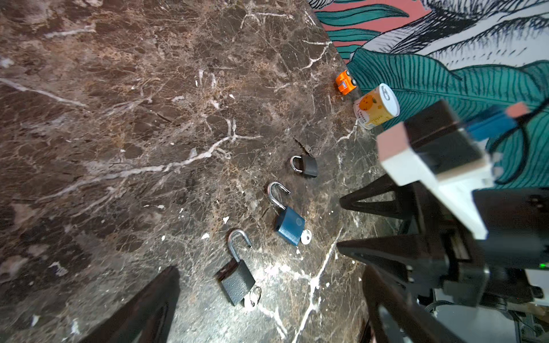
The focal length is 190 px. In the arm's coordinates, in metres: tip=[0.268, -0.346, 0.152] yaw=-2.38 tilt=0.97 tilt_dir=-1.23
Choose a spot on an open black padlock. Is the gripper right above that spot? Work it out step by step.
Open black padlock: at (237, 279)
Spot straight below the gripper: (200, 263)
Error right in the picture ≈ 0.038 m
Error up in the picture ≈ -0.015 m
Picture right, in the arm's axes = (cos(yaw), sin(yaw)) = (cos(-2.38), sin(-2.38)) = (-0.724, -0.690)
Picture up, in the arm's axes = (-sin(yaw), cos(yaw)) = (0.690, -0.724)
Move = error right * picture right + error up * picture up = 0.038 * (-0.724, -0.690) + (-0.015) * (0.690, -0.724) = (-0.038, -0.015) m
Goal = tip + move = (0.268, -0.346) + (-0.038, -0.015) = (0.230, -0.361) m
Distance to move = sqrt((-0.038)^2 + (-0.015)^2) = 0.041 m
Lined up (within 0.02 m)? 0.041 >= 0.02, so no
